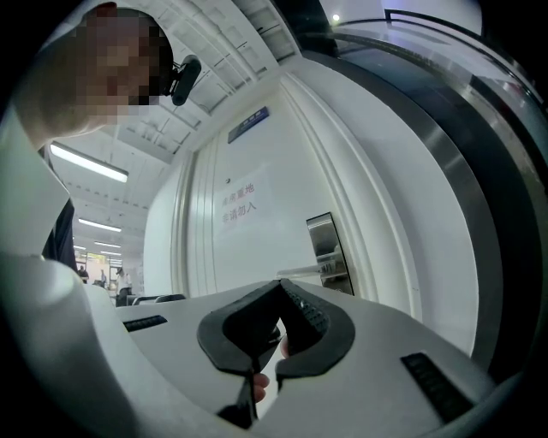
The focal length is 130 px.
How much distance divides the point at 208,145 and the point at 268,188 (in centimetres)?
76.7

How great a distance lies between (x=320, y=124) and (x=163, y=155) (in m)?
1.894

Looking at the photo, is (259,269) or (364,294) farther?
(259,269)

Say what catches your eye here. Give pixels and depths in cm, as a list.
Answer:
- lock plate (330, 249): 29.5 cm

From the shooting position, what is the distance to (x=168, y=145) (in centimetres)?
124.3

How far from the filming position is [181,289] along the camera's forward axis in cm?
55.7

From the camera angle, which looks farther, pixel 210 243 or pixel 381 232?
pixel 210 243

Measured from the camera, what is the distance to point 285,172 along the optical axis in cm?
42.9

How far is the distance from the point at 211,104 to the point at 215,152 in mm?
870

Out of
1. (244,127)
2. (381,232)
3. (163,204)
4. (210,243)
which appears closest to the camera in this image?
(381,232)

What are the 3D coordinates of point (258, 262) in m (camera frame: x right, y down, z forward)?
(-0.055, 0.144, 0.397)

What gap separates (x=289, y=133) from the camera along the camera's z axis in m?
0.471

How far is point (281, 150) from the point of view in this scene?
465 millimetres

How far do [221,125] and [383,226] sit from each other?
3.590ft

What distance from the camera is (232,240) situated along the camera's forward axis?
476 millimetres

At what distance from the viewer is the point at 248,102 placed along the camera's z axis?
0.697 meters

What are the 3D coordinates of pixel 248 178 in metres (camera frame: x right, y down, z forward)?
(-0.111, -0.159, 0.516)

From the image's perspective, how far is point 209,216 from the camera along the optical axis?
596 millimetres
